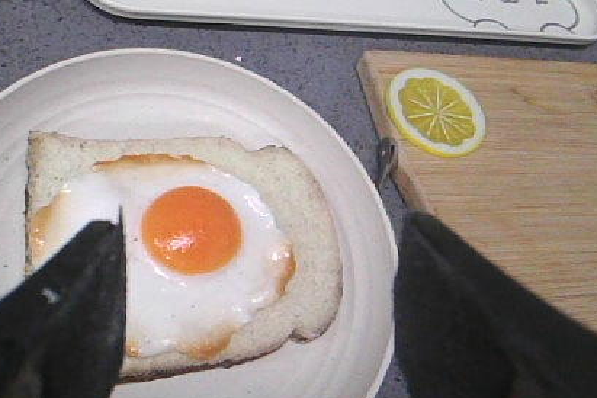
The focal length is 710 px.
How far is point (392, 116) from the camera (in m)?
0.38
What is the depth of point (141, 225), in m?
0.29
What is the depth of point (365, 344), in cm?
30.5
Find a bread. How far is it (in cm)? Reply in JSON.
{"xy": [283, 182], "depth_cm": 33.1}
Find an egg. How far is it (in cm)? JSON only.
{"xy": [209, 254], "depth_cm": 29.1}
